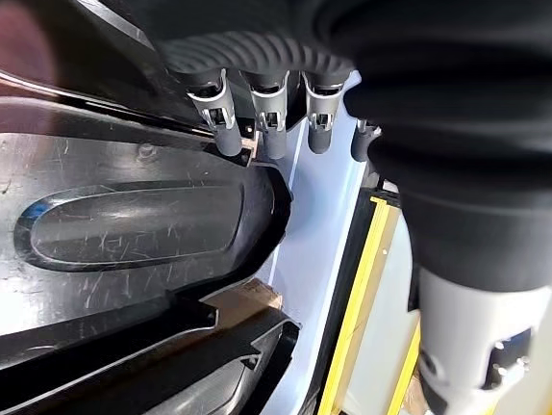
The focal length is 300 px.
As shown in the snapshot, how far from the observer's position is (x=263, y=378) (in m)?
0.34

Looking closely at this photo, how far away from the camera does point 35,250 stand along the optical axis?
19.7cm

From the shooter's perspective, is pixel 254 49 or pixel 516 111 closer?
pixel 516 111

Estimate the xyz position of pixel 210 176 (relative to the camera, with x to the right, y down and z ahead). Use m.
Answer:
(-0.066, -0.031, 0.308)

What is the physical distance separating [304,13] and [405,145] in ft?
0.11

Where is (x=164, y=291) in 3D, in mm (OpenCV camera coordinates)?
(-103, 78, 284)

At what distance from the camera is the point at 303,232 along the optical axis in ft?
1.40

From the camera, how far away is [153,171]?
253 mm

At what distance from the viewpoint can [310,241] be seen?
0.42 metres

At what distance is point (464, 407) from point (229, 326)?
26.8 cm

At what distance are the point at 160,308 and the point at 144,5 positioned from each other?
26.1 cm

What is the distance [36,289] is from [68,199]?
0.06m

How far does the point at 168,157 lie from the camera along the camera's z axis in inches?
10.34

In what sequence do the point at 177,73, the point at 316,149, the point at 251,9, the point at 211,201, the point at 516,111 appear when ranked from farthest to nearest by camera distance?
the point at 211,201 → the point at 316,149 → the point at 177,73 → the point at 251,9 → the point at 516,111

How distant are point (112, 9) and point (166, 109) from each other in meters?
0.07

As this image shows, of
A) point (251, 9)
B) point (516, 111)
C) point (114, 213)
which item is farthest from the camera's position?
point (114, 213)

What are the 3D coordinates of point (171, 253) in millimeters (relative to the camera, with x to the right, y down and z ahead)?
(-96, 43, 283)

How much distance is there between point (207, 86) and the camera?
0.12 meters

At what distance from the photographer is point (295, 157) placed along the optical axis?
43.0 centimetres

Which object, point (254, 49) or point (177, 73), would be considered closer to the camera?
point (254, 49)

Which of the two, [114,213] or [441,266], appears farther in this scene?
[114,213]

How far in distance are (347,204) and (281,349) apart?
206mm

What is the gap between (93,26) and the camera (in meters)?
0.21
